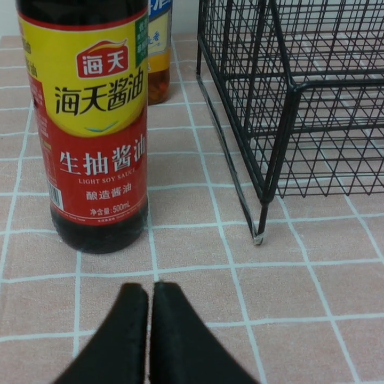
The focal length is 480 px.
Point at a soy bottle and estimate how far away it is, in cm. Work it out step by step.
Location: (92, 123)
Edges: (37, 126), (146, 126)
Size in the image = 146 − 37 = 109 px
True size ≈ 5.6 cm
Depth = focal length × true size ÷ size in the image = 480 × 5.6 ÷ 109 = 24.7 cm
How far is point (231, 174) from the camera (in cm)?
37.1
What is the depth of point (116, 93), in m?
0.222
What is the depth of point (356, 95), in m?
0.452
